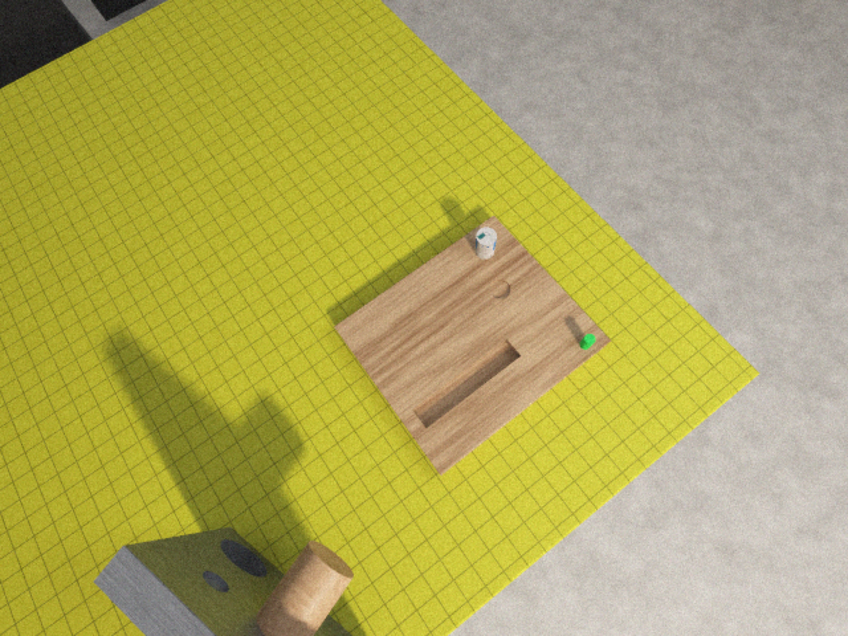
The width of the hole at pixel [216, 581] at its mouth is 0.019 meters.
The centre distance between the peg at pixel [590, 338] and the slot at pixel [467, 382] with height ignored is 0.107 meters.
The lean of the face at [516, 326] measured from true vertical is 90°.
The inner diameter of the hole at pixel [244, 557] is 0.042 meters.
